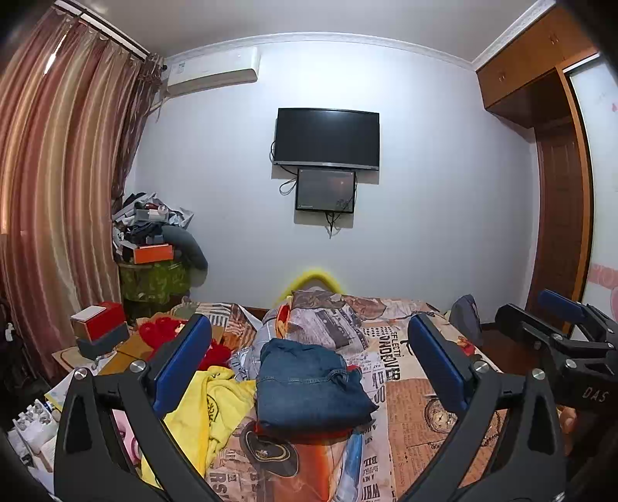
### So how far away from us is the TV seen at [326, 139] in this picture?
Approx. 1.5m

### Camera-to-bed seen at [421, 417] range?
Approx. 0.4m

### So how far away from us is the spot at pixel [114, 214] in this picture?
Approx. 1.4m

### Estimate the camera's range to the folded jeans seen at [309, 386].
Approx. 0.4m

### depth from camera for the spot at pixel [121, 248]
Approx. 1.3m

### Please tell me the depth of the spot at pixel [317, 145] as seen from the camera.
Approx. 1.5m

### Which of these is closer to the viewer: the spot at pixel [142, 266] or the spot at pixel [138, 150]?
The spot at pixel [142, 266]

